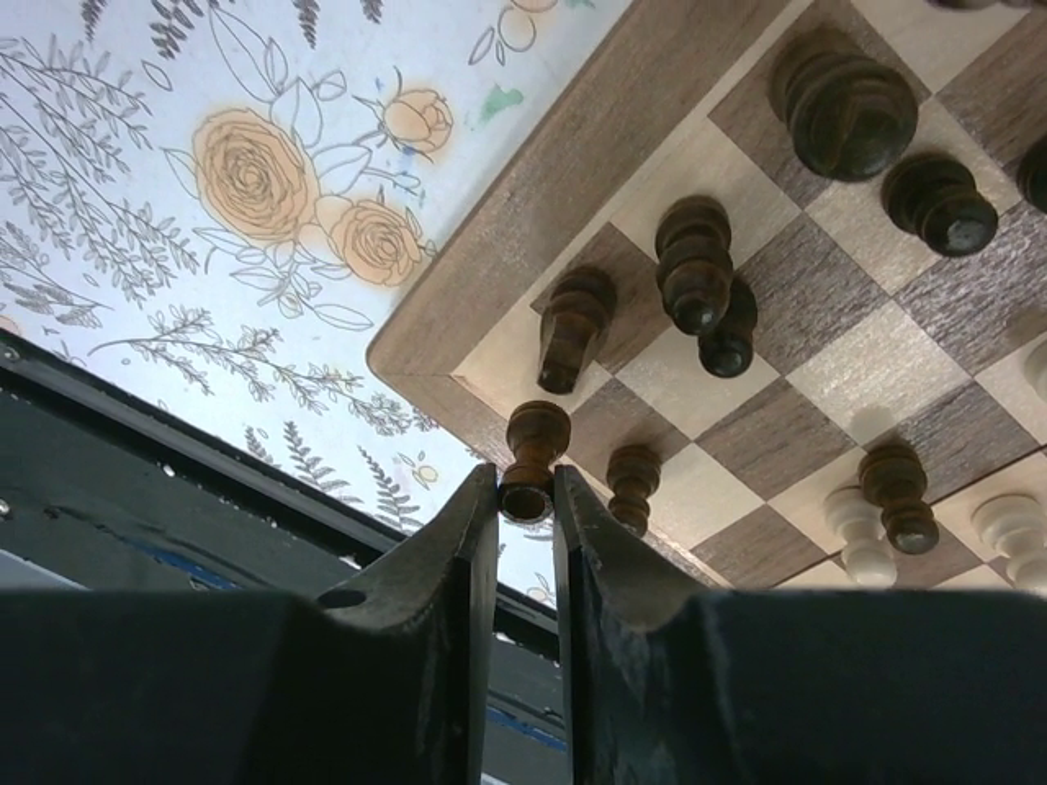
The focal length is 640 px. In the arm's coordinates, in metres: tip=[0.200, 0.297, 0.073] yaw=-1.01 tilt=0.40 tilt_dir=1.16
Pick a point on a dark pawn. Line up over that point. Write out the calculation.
Dark pawn: at (535, 447)
Where the gripper would land: (522, 482)
Offset right in the image ≈ 0.002 m
Offset up in the image ≈ 0.003 m
Image right, in the arm's axes = (cos(yaw), sin(yaw)) = (cos(-1.01), sin(-1.01)) = (0.532, -0.847)
Image up, in the arm's axes = (-sin(yaw), cos(yaw)) = (0.847, 0.532)
Move = offset right × image right + offset up × image up = 0.002 × (0.532, -0.847) + 0.003 × (0.847, 0.532) = (0.004, 0.000) m
Goal = tip + move = (0.200, 0.297) + (0.004, 0.000) = (0.204, 0.297) m
Length of the move = √(0.004² + 0.000²) = 0.004 m
Already lined up (within 0.02 m)? 0.004 < 0.02, so yes
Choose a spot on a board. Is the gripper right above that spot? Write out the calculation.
Board: at (540, 215)
Where the gripper would land: (522, 482)
Offset right in the image ≈ -0.003 m
Offset up in the image ≈ 0.052 m
Image right, in the arm's axes = (cos(yaw), sin(yaw)) = (cos(-1.01), sin(-1.01)) = (0.532, -0.847)
Image up, in the arm's axes = (-sin(yaw), cos(yaw)) = (0.847, 0.532)
Move = offset right × image right + offset up × image up = -0.003 × (0.532, -0.847) + 0.052 × (0.847, 0.532) = (0.042, 0.030) m
Goal = tip + move = (0.200, 0.297) + (0.042, 0.030) = (0.242, 0.327) m
Length of the move = √(0.042² + 0.030²) = 0.052 m
Lined up (within 0.02 m)? 0.052 ≥ 0.02, so no
